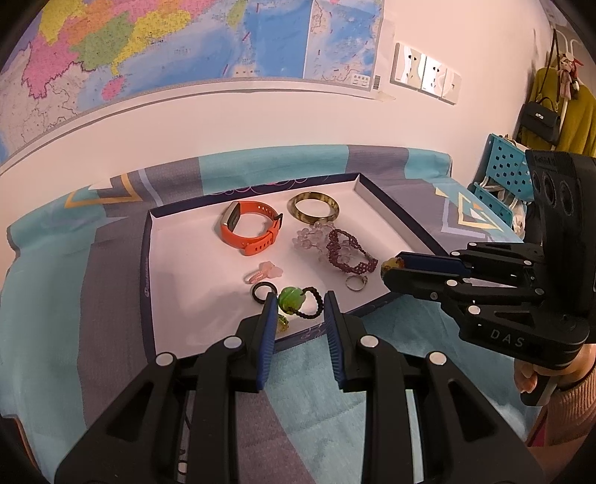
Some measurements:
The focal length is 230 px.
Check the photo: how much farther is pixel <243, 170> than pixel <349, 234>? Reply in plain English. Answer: My estimate is 7.6 centimetres.
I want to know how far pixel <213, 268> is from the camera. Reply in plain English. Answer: Somewhere near 21.1 centimetres.
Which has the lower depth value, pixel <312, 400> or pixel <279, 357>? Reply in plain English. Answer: That would be pixel <312, 400>.
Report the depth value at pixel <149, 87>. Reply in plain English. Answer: 20.2 centimetres.
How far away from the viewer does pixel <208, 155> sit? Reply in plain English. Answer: Estimated at 30.1 centimetres.
